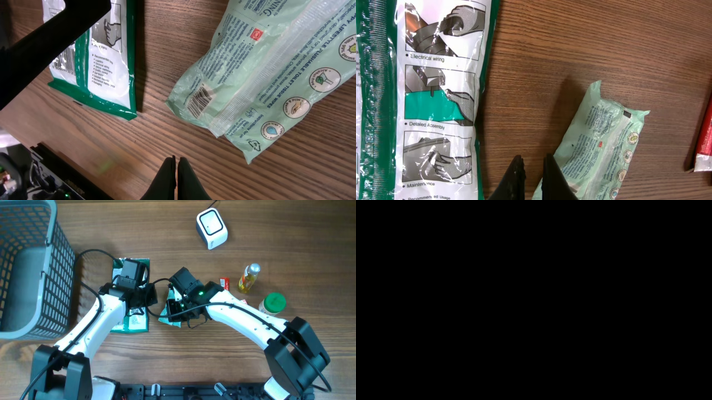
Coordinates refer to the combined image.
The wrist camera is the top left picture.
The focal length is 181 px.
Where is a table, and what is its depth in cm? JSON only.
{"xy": [150, 147], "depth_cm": 20.7}
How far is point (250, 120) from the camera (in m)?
0.11
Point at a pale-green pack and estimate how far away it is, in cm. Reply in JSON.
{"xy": [267, 72], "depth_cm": 10.1}
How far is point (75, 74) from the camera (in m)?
0.21
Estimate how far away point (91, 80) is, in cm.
19.9
